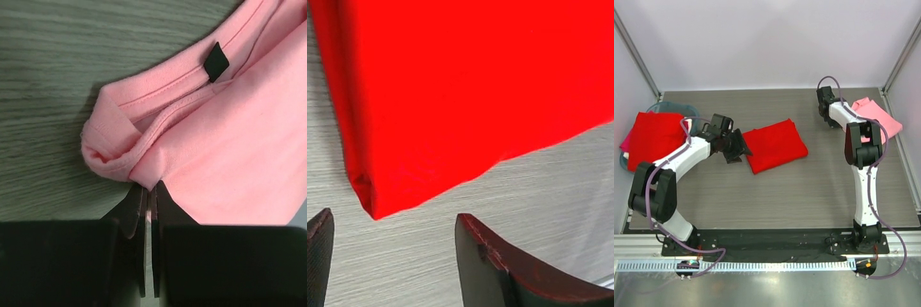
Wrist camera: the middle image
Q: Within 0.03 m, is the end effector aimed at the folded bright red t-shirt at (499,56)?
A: nope
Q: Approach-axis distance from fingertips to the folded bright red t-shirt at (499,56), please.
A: Something like 3.7 in.
